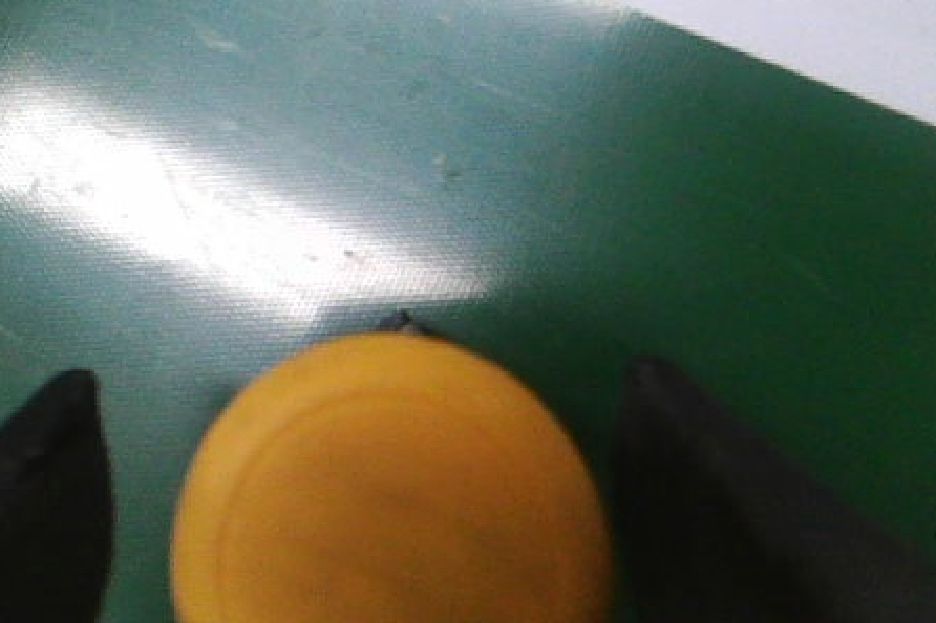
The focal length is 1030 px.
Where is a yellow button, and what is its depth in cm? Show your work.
Position in the image: (393, 523)
Edge pixels: (179, 511), (601, 511)
Size in pixels = 601 − 179 = 422 px
Actual size ≈ 4.5 cm
Depth = focal length × actual size / size in pixels = 1030 × 4.5 / 422 = 11.0 cm
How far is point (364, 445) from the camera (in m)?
0.11
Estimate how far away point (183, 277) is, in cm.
16.9
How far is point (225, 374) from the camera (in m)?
0.17
